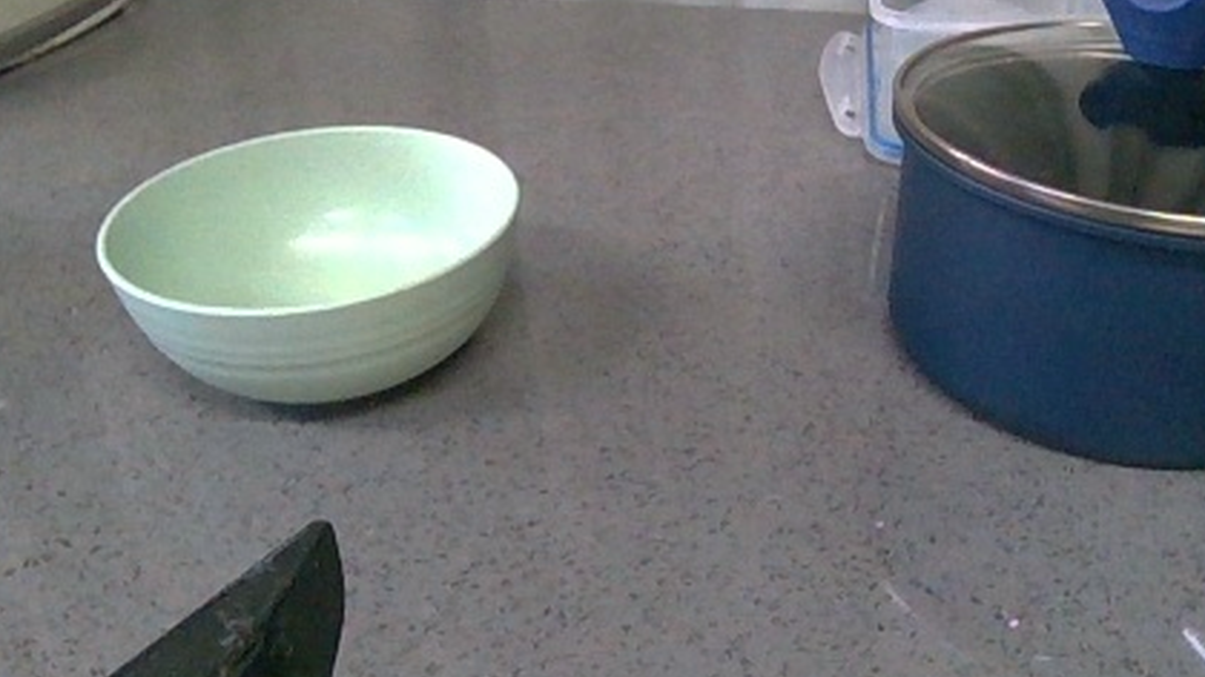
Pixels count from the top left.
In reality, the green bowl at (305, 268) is 12.3 centimetres wide.
